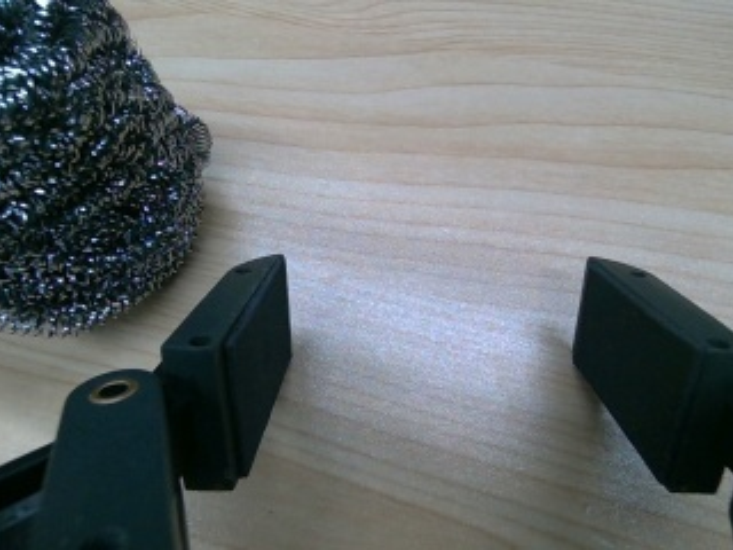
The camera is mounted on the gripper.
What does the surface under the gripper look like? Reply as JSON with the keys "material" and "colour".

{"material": "wood or wood-effect", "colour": "light brown"}

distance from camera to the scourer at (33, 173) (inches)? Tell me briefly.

I'd say 3.0 in.

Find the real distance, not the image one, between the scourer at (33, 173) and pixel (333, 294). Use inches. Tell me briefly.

Just about 2.4 in.

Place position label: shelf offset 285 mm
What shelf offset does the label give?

The label gives a shelf offset of 285 mm.

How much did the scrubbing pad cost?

The photo doesn't show what it cost, so I can't tell.

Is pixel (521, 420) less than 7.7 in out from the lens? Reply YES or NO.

YES

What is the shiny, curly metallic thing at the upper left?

It is a metal scourer, the kind used for scrubbing pots and pans.

